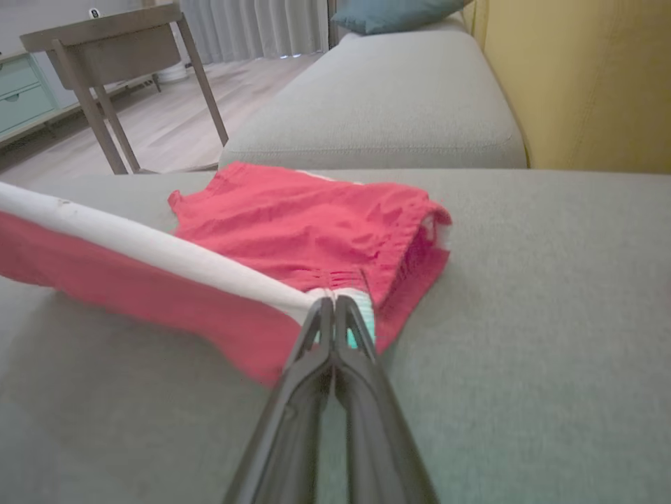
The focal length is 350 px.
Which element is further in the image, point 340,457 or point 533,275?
point 533,275

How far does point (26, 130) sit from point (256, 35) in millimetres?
2360

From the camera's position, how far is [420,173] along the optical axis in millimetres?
401

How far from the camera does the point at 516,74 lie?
2.380 feet

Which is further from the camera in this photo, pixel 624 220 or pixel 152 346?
pixel 624 220

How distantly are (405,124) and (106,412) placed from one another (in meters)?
0.569

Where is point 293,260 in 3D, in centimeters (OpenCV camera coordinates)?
(-3.0, 0.6, 24.7)

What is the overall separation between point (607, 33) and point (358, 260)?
427 mm

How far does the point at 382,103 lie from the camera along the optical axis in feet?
2.172

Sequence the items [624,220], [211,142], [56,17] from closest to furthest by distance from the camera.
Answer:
[624,220] < [211,142] < [56,17]

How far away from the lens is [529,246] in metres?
0.265

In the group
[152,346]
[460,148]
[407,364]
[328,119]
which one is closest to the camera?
[407,364]

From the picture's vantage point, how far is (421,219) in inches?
8.82

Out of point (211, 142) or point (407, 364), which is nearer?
point (407, 364)

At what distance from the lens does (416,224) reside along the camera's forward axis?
223mm

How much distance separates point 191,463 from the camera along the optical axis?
16.9cm

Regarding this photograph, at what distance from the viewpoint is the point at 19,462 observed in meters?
0.182

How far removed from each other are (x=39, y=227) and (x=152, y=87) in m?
3.598

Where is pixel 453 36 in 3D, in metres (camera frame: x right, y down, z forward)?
(0.418, -0.758, 1.265)

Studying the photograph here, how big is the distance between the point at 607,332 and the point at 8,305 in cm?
45.7

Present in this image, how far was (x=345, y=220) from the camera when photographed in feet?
0.881

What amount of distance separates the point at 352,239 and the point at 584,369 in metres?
0.156

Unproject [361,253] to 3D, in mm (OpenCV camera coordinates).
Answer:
(17, 1, 231)
